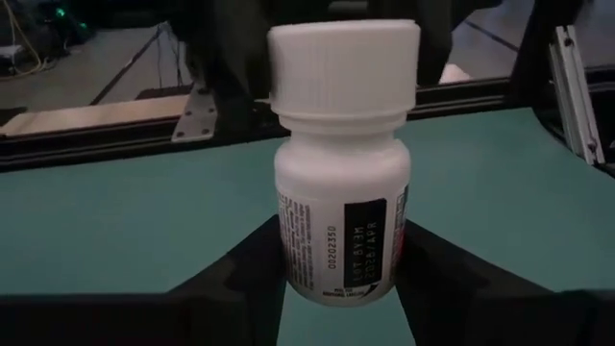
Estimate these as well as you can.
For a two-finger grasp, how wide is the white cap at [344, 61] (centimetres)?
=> That'd be about 1.9 centimetres.
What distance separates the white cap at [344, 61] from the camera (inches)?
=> Around 2.4 inches.
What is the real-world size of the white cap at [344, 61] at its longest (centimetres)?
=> 3.1 centimetres end to end.
